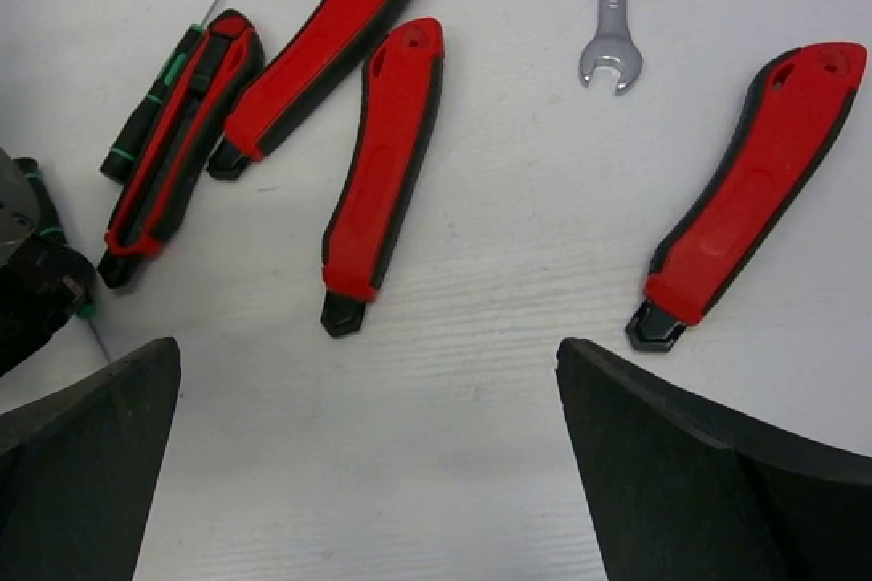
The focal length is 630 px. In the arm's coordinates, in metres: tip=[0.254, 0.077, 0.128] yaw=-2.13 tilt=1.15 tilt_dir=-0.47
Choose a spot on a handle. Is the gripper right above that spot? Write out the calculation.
Handle: pixel (405, 65)
Going straight down, the gripper lands at: (431, 403)
Gap right in the image ≈ -0.004 m
Gap up in the image ≈ 0.157 m
Image right, in the arm's axes = (cos(yaw), sin(yaw)) = (cos(-2.13), sin(-2.13)) = (-0.531, -0.848)
Image up, in the arm's axes = (-sin(yaw), cos(yaw)) = (0.848, -0.531)
Move = gap right × image right + gap up × image up = -0.004 × (-0.531, -0.848) + 0.157 × (0.848, -0.531) = (0.135, -0.080) m
New position = tip + move = (0.254, 0.077) + (0.135, -0.080) = (0.389, -0.003) m
Distance to move = √(0.135² + (-0.080)²) = 0.157 m
Lined up (within 0.02 m)? 0.157 ≥ 0.02, so no
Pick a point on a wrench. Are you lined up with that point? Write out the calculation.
Wrench: pixel (612, 48)
Going straight down, the gripper lands at: (431, 403)
Gap right in the image ≈ 0.096 m
Gap up in the image ≈ 0.166 m
Image right, in the arm's axes = (cos(yaw), sin(yaw)) = (cos(-2.13), sin(-2.13)) = (-0.531, -0.848)
Image up, in the arm's axes = (-sin(yaw), cos(yaw)) = (0.848, -0.531)
Move = gap right × image right + gap up × image up = 0.096 × (-0.531, -0.848) + 0.166 × (0.848, -0.531) = (0.090, -0.170) m
New position = tip + move = (0.254, 0.077) + (0.090, -0.170) = (0.344, -0.093) m
Distance to move = √(0.090² + (-0.170)²) = 0.192 m
Lined up (within 0.02 m)? 0.192 ≥ 0.02, so no
